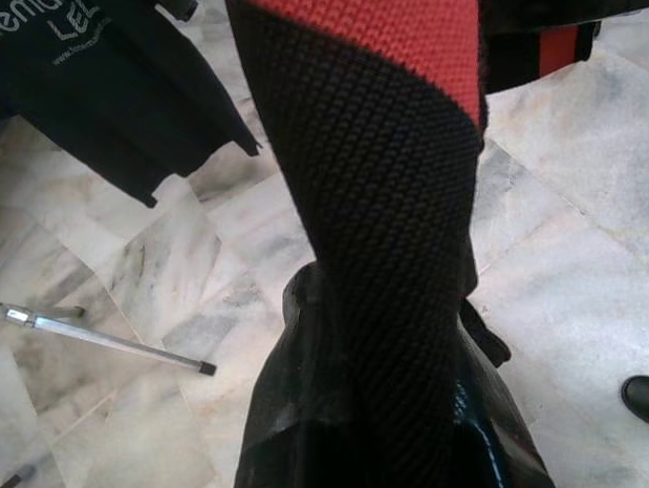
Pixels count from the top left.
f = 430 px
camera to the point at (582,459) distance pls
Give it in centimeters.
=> About 65.0 cm.
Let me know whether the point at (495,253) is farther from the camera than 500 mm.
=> Yep.
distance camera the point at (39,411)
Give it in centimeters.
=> About 104.4 cm.
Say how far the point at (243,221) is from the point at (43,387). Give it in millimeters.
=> About 650 mm.
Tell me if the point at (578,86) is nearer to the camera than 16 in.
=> Nope.
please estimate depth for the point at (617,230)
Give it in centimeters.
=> About 77.0 cm.
